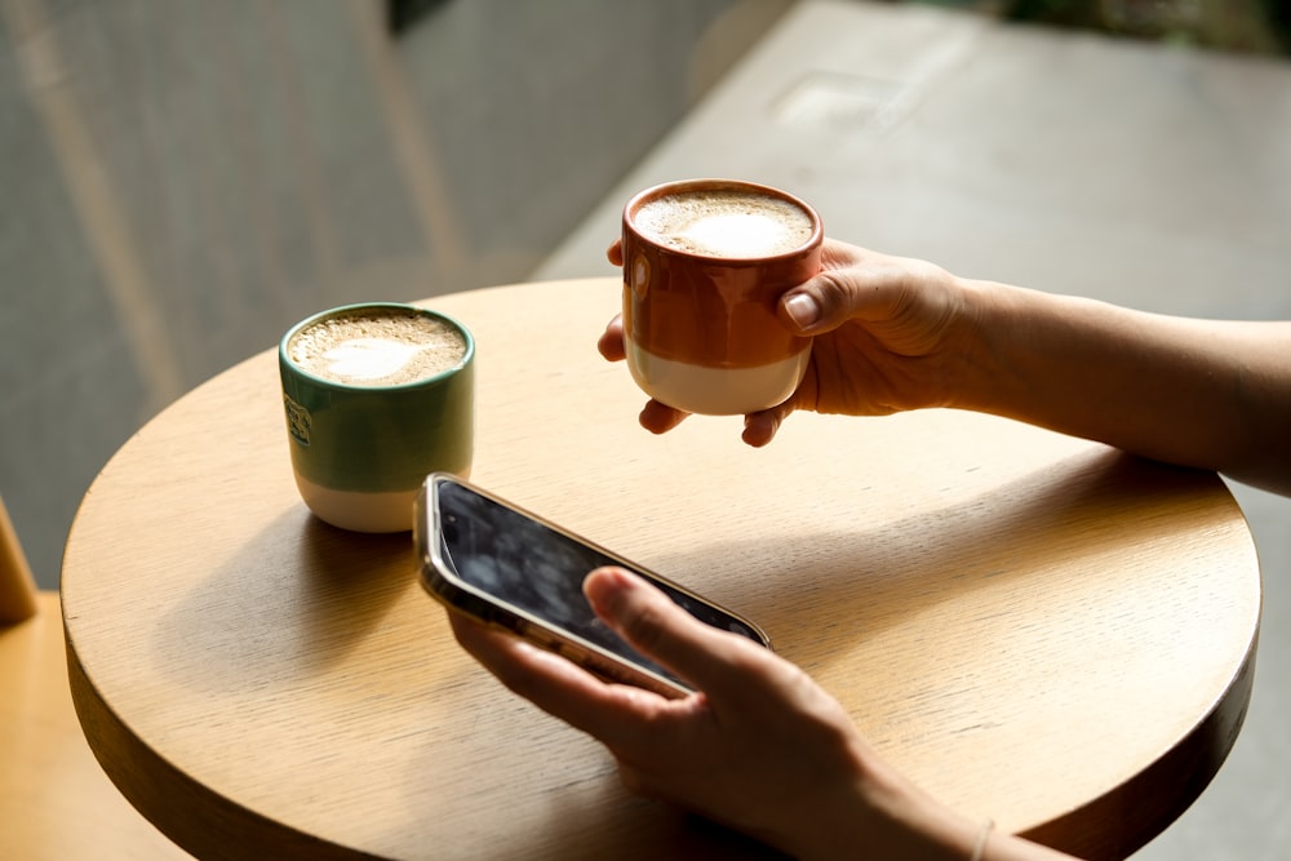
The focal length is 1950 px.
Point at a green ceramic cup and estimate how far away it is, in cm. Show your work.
Position in the image: (376, 408)
Edges: (350, 527), (399, 305)
Span in the image = sqrt((399 - 350)^2 + (527 - 305)^2) = 227 px
Actual span ≈ 9.6 cm
Depth = focal length * actual span / span in the image = 1950 * 9.6 / 227 = 82.5 cm
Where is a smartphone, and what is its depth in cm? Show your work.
Position in the image: (540, 581)
Edges: (416, 519), (770, 646)
Span in the image = sqrt((770 - 416)^2 + (646 - 519)^2) = 376 px
Actual span ≈ 14.4 cm
Depth = focal length * actual span / span in the image = 1950 * 14.4 / 376 = 74.7 cm
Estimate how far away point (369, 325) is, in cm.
85.8
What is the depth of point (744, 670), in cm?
70.5
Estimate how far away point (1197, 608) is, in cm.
82.7
